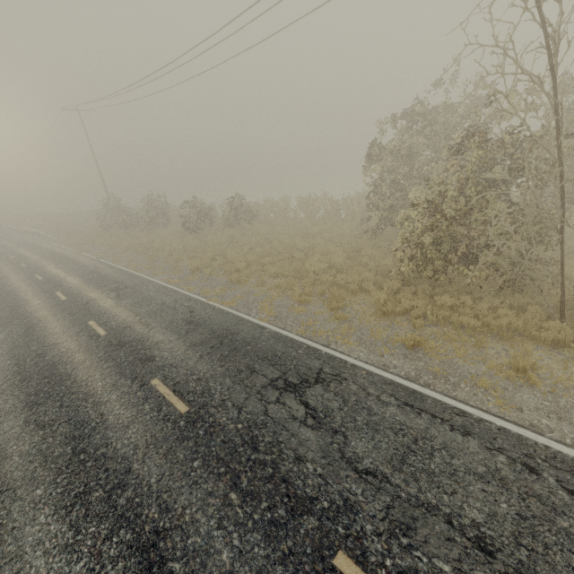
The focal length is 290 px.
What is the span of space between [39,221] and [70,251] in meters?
28.4

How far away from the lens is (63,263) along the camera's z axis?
21.0 metres

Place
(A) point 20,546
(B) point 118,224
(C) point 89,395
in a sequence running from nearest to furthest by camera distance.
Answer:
(A) point 20,546 → (C) point 89,395 → (B) point 118,224

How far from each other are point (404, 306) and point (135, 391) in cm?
823

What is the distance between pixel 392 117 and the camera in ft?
44.5

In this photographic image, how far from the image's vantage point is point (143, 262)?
1911 centimetres

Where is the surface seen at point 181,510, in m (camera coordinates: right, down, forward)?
(-1.73, 3.66, 4.70)

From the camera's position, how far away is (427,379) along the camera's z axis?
6738 mm

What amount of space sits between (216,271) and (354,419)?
1158 cm

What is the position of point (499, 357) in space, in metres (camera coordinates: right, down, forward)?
(5.24, 1.74, 7.09)

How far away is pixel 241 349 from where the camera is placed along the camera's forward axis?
27.8 ft

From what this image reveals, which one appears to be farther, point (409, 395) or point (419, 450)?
point (409, 395)

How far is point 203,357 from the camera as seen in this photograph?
834 centimetres

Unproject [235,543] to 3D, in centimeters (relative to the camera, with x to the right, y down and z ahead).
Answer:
(-75, 375, 419)

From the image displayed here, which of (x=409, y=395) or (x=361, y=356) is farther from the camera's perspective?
(x=361, y=356)

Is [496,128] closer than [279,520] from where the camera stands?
No

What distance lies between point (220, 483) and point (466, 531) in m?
3.78

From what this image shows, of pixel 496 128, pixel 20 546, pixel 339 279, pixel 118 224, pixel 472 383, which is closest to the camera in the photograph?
pixel 20 546

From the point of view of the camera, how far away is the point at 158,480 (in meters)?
5.22

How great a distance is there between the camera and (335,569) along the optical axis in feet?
12.4

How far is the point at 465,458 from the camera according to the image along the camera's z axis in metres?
4.84

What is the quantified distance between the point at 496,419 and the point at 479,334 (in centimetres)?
309
